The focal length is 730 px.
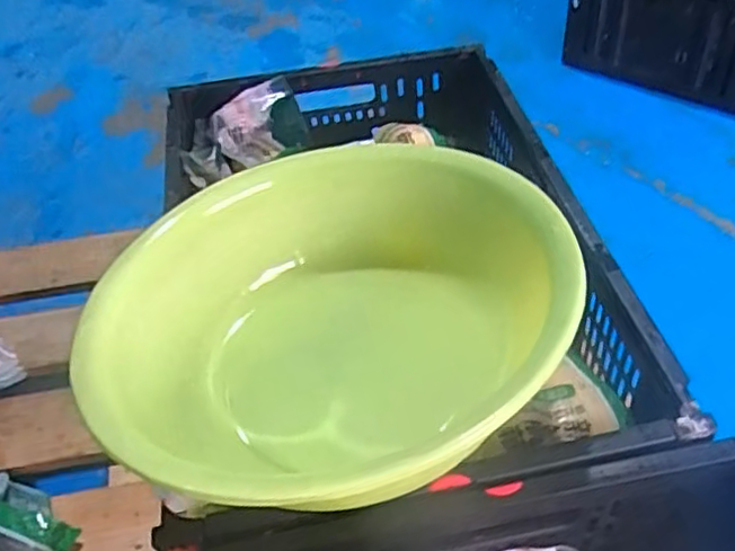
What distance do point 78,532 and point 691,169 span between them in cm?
115.9

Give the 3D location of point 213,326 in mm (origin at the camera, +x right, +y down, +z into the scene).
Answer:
(-128, 42, 620)

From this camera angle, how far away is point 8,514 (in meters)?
0.737

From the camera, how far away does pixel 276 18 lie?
6.678 feet

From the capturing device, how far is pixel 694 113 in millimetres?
1473

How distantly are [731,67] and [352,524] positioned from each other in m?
1.323

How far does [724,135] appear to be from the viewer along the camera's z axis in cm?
140.7

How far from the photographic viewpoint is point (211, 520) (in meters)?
0.499

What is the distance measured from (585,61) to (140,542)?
1321 mm

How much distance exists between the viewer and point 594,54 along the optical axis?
1553mm

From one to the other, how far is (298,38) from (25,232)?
2.725 feet

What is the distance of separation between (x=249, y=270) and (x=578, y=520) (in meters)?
0.339

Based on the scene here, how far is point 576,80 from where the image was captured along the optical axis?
5.200 ft

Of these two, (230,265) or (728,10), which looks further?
(728,10)

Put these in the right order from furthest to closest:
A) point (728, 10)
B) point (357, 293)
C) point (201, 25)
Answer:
point (201, 25)
point (728, 10)
point (357, 293)

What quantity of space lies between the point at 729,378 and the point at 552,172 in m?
0.495

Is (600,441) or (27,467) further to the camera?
(27,467)

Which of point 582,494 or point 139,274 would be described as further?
point 139,274

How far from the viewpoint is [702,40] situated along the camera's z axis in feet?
4.662

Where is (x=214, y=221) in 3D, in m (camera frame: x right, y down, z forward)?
(-0.132, -0.047, 0.640)

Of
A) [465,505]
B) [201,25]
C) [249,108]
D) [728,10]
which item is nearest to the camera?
[465,505]

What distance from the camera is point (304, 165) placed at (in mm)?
645

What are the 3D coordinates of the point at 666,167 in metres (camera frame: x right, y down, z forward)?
(0.561, -0.203, 1.339)
